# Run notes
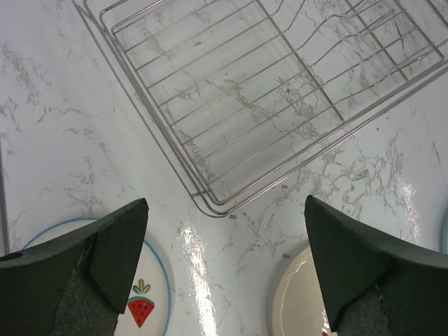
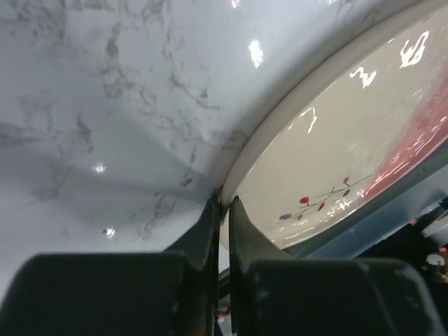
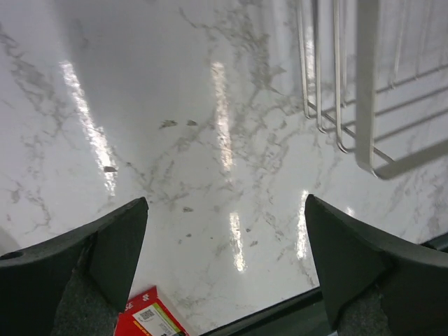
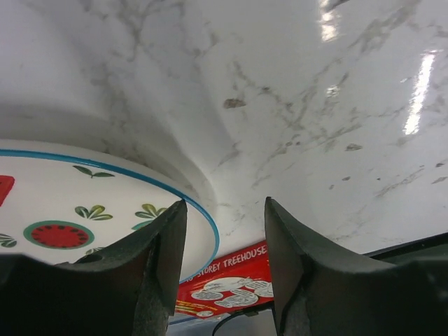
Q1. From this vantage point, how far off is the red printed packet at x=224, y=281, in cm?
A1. Around 28.0 cm.

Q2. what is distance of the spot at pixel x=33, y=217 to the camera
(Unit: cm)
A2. Around 17.3 cm.

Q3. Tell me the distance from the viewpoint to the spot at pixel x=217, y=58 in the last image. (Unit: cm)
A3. Around 11.1 cm.

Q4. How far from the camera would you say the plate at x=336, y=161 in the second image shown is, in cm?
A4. Around 17.5 cm.

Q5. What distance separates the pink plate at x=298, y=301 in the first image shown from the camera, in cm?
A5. Around 34.5 cm.

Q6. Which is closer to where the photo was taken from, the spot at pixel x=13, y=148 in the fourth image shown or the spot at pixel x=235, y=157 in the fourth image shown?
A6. The spot at pixel x=13, y=148 in the fourth image shown.

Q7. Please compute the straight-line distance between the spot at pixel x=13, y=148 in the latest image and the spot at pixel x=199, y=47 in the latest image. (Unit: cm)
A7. Around 9.1 cm.

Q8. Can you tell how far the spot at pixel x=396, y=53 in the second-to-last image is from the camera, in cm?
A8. Around 28.1 cm.

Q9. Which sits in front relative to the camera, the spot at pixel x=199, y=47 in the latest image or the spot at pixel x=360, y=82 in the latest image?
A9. The spot at pixel x=199, y=47 in the latest image.

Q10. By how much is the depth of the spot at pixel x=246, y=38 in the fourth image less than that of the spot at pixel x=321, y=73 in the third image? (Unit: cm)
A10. 15.5 cm.

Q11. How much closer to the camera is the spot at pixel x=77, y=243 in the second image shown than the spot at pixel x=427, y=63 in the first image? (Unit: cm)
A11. 27.1 cm.

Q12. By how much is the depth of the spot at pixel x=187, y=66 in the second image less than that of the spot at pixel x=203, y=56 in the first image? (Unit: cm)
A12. 30.8 cm.

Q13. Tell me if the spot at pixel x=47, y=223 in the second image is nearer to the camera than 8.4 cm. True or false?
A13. False.

